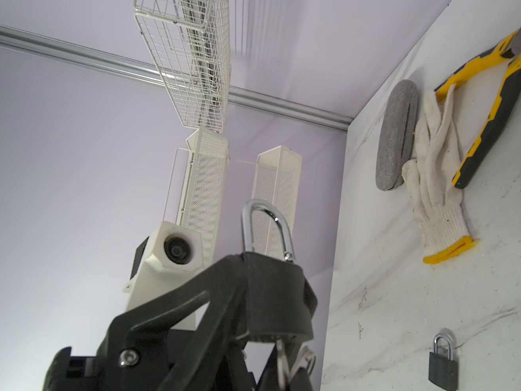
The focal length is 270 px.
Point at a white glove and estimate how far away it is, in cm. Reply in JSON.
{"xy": [428, 173], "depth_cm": 33.0}
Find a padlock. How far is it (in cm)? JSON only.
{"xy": [444, 366], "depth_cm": 27.8}
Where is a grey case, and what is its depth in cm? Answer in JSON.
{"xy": [399, 119], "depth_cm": 40.3}
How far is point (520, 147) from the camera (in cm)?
24.5
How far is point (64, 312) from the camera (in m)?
0.603
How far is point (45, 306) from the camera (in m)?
0.599
